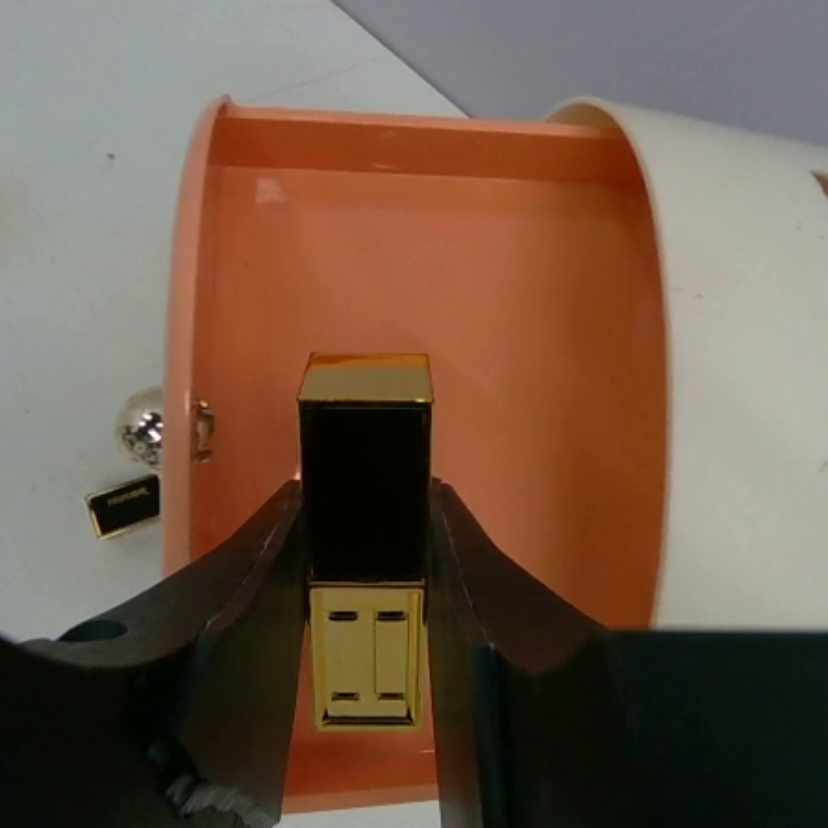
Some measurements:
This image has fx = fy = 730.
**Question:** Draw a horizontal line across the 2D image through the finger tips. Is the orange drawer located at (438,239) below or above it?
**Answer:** The orange drawer located at (438,239) appears above the finger tips in the 2D image.

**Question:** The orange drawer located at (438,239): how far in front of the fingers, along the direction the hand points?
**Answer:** 9.2 centimetres in the pointing direction.

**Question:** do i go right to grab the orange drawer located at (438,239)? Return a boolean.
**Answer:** true

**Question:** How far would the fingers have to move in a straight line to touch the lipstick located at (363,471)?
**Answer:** 2.2 centimetres from the fingertips.

